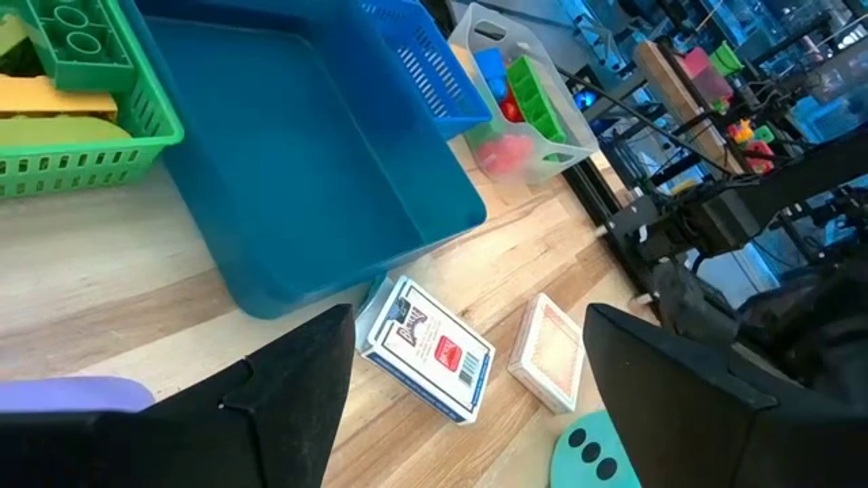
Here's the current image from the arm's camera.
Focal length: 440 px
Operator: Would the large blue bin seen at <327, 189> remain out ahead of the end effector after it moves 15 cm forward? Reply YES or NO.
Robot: YES.
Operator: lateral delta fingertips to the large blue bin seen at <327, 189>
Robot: Around 9.6 cm to the left.
